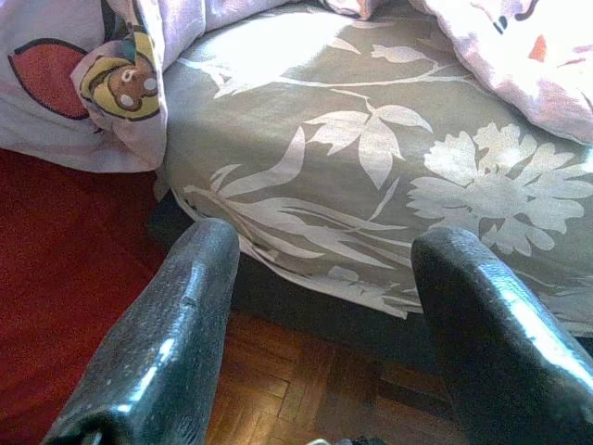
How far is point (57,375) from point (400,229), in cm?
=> Straight line: 45.3 cm.
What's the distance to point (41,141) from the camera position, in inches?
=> 12.9 in.
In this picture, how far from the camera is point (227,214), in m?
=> Close to 0.373 m.
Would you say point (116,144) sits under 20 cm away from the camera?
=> No.
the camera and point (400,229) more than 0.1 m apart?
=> Yes.
